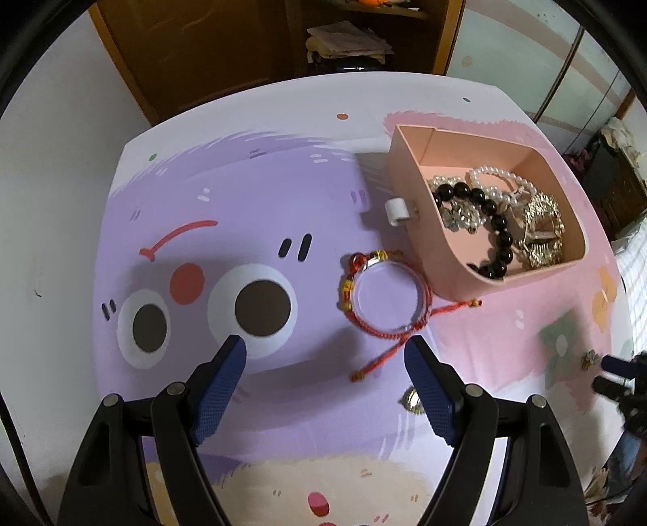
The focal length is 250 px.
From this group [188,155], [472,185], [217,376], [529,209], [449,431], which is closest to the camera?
[449,431]

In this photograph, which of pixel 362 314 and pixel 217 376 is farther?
pixel 362 314

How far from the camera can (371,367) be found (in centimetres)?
15.2

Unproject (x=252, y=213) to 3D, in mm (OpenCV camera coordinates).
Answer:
(-56, -50, 191)

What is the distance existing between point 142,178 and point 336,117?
0.23m

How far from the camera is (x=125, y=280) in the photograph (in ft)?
0.58

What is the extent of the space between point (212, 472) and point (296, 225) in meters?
0.20

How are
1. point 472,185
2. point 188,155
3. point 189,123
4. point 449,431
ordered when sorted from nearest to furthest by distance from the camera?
point 449,431, point 472,185, point 188,155, point 189,123

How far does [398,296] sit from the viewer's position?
166mm

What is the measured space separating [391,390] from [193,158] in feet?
0.92

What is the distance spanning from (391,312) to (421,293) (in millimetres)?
27

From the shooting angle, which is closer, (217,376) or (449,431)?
(449,431)

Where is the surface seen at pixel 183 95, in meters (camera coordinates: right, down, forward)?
(-0.745, -0.967, 0.928)

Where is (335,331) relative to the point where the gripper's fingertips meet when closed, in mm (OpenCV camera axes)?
(9, 3, 30)

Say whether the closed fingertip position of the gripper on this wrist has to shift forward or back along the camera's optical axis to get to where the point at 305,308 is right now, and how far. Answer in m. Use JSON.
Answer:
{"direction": "forward", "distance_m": 0.035}

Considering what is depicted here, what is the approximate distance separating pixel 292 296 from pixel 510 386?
0.606 feet

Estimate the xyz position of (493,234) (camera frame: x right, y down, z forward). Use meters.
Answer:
(0.151, -0.035, 0.178)

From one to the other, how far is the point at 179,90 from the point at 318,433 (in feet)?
4.97

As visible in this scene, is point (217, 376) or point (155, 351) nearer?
point (217, 376)

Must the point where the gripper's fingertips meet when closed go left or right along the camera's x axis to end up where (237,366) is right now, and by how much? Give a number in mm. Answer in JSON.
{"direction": "left", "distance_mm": 37}

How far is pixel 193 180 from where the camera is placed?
0.21 m

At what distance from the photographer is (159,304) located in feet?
0.56

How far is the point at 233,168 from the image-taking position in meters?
0.21

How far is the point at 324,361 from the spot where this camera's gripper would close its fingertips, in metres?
0.03

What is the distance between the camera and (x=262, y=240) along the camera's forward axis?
0.601 ft

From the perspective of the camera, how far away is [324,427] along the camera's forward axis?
140 mm

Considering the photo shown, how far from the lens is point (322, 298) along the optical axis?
16.8cm
